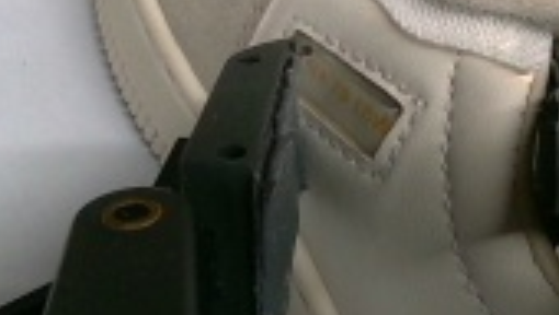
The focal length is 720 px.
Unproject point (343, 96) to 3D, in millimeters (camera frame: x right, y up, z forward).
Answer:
(9, 9, 101)

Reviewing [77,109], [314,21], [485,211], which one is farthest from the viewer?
[77,109]

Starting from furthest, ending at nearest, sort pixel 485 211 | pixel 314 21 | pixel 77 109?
pixel 77 109 > pixel 314 21 > pixel 485 211

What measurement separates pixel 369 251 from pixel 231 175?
0.029m

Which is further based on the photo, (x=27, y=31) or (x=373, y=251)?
(x=27, y=31)

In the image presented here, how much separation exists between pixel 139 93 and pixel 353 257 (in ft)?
0.167

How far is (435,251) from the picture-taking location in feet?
0.298

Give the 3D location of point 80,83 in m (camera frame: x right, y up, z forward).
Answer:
(-0.036, 0.014, 0.137)

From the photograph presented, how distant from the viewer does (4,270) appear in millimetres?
115

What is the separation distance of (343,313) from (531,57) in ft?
0.144

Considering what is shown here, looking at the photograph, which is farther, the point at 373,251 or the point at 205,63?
the point at 205,63

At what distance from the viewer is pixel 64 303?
6.0 cm

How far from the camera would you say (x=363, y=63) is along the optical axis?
0.332 feet

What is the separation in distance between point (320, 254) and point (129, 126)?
4.9 cm

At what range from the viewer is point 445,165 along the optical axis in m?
0.092

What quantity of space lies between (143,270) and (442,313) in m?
0.042

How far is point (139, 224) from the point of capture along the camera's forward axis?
7.0 cm

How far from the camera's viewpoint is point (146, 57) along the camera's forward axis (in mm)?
123

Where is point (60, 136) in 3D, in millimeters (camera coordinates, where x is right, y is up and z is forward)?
(-38, 4, 133)

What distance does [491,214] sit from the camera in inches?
3.50

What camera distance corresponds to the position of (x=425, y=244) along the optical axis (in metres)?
0.091
